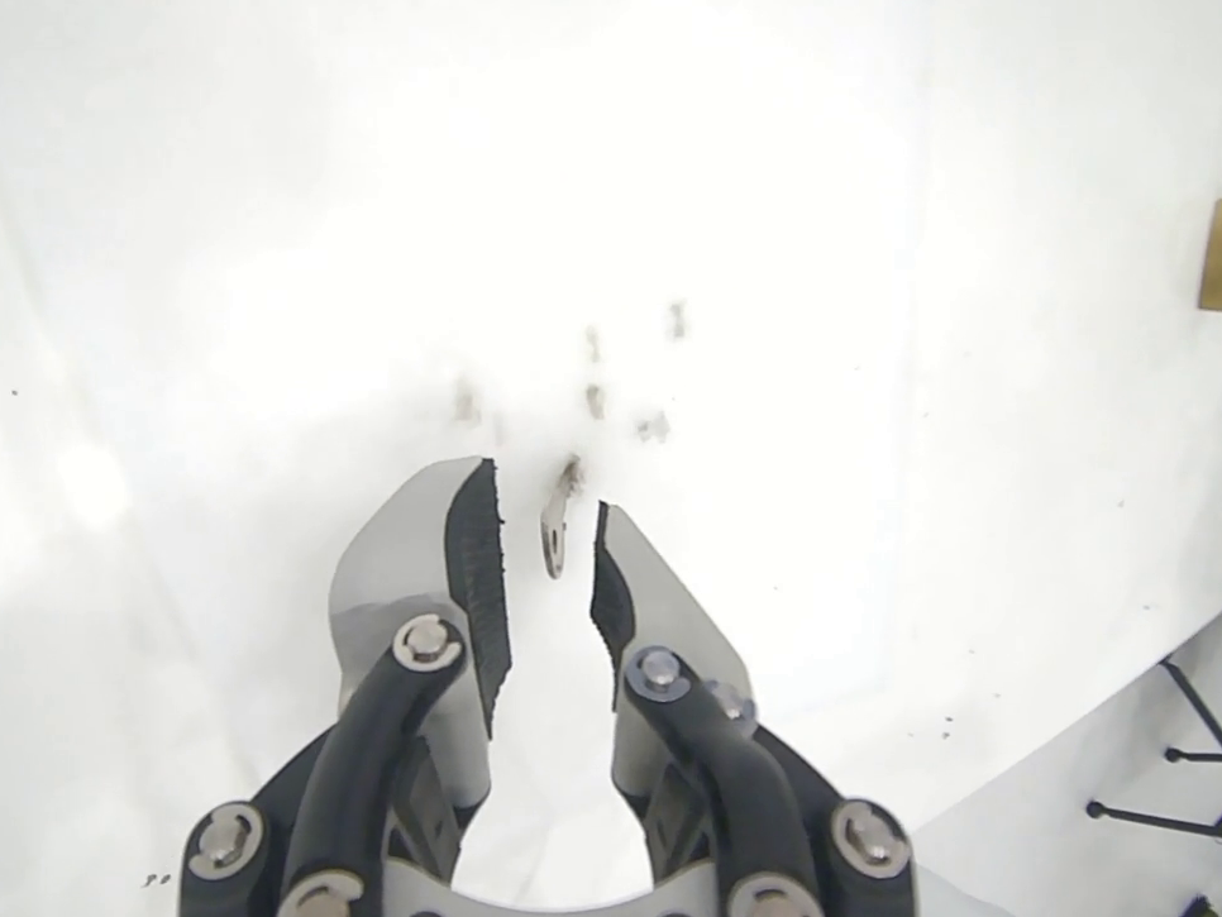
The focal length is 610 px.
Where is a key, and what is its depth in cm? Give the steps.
Pixel: (558, 539)
Endpoints: (546, 572), (566, 466)
Apparent size = √((566 - 546)² + (572 - 466)²) = 108 px
Actual size ≈ 2.8 cm
Distance = focal length · actual size / apparent size = 610 · 2.8 / 108 = 15.8 cm
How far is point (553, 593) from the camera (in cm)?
16.3
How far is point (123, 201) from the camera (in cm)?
10.2
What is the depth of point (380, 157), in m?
0.115
